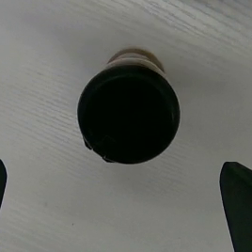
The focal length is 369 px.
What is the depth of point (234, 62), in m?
0.237
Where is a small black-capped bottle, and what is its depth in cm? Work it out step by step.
Position in the image: (130, 118)
Edges: (105, 66), (149, 159)
Span in pixels = √((149 − 105)² + (159 − 66)²) = 103 px
True span ≈ 4.0 cm
Distance from the camera = focal length × true span ÷ span in pixels = 369 × 4.0 ÷ 103 = 14.3 cm
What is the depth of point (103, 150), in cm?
14.5
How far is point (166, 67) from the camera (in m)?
0.240
